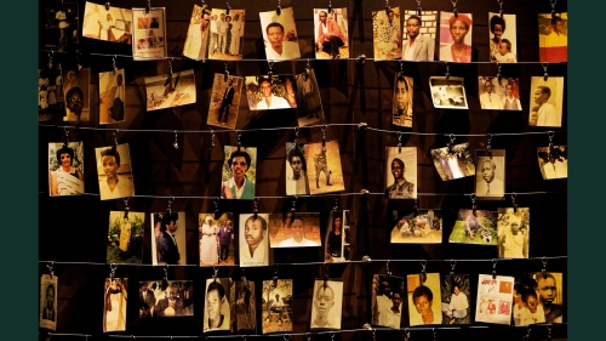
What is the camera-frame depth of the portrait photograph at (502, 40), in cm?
391.8
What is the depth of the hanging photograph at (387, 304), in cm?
377.5
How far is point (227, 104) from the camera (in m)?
3.734
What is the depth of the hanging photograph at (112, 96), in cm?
372.7
